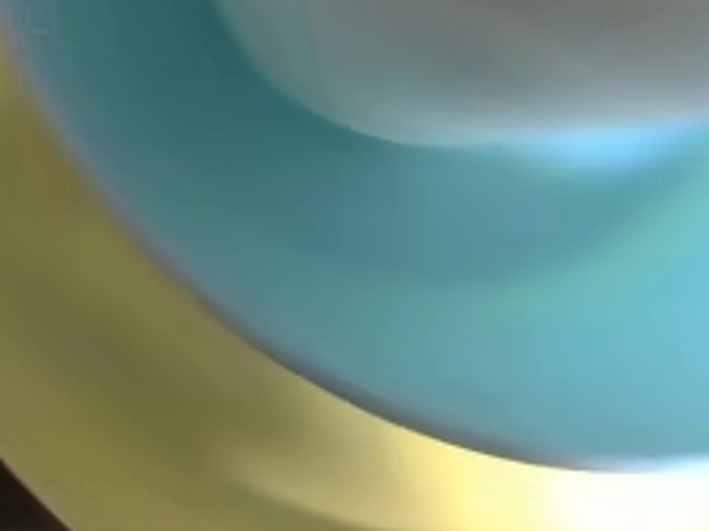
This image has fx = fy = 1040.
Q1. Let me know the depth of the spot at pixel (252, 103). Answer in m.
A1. approx. 0.116 m

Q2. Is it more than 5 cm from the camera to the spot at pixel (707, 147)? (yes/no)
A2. yes

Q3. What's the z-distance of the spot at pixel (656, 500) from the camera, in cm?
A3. approx. 14.0 cm

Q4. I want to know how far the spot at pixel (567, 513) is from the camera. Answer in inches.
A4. approx. 5.4 in

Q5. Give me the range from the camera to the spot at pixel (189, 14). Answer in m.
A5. approx. 0.112 m

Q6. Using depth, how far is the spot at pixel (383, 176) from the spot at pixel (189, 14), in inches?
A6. approx. 1.1 in

